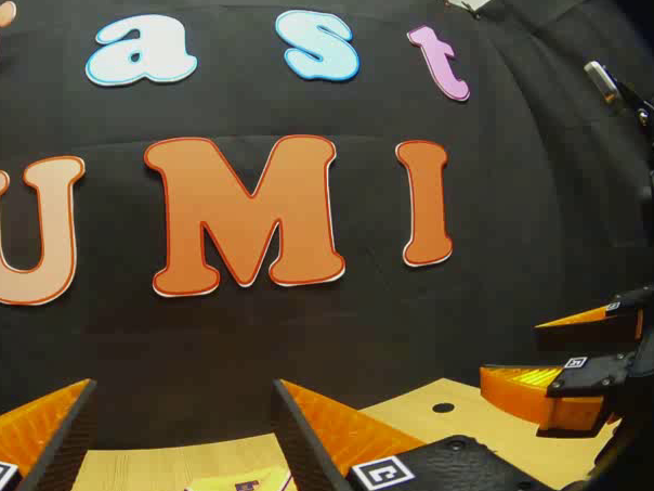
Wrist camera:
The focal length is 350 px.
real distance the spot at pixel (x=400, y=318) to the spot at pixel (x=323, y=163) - 17 inches
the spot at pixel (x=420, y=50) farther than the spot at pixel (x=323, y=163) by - 7 inches
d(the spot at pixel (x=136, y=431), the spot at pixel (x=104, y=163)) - 25 inches
